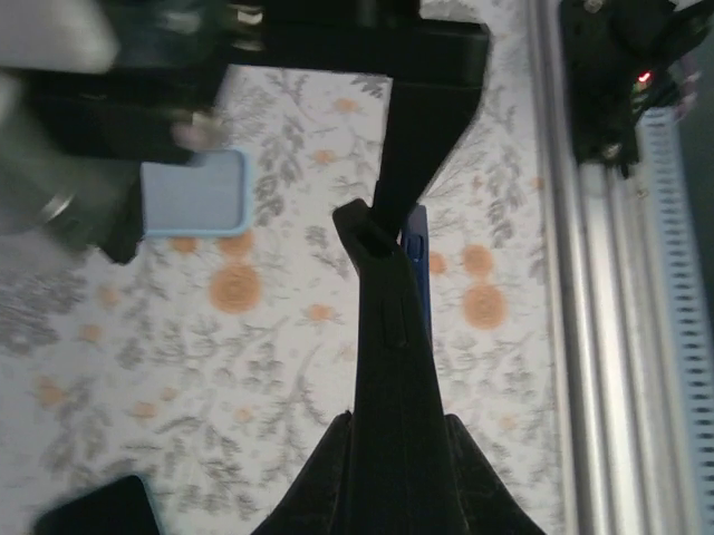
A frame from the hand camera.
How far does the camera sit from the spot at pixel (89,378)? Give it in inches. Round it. 14
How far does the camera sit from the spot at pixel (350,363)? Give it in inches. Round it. 15
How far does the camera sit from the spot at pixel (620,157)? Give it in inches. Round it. 18
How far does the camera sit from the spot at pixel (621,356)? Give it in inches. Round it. 16
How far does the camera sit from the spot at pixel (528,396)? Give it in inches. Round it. 15
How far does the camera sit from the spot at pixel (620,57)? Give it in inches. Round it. 17
